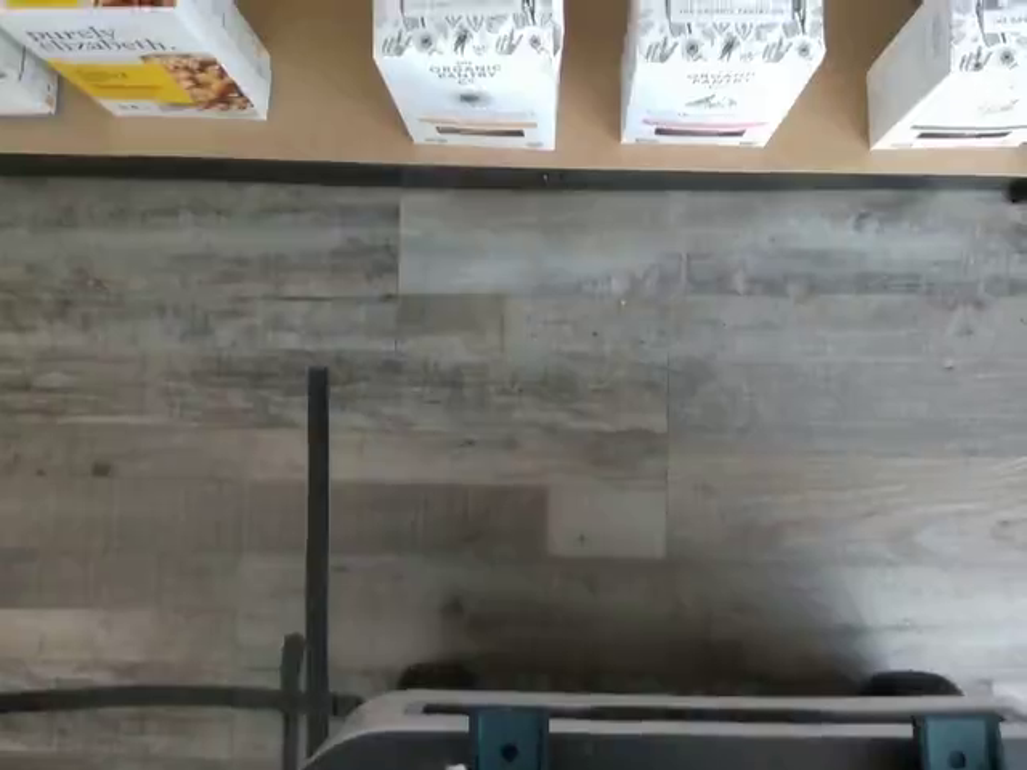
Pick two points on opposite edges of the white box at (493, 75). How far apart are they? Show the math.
Real size: about 12.2 cm
Edge pixels: (381, 75), (559, 75)
Apparent size = 559 - 381 = 178 px
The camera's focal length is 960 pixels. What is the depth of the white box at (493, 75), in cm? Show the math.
Depth = focal length * real size / apparent size = 960 * 12.2 / 178 = 65.8 cm
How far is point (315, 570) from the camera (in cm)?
86.9
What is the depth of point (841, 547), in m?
0.851
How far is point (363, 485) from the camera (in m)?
0.873
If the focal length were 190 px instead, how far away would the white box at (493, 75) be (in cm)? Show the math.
Depth = focal length * real size / apparent size = 190 * 12.2 / 178 = 13.0 cm
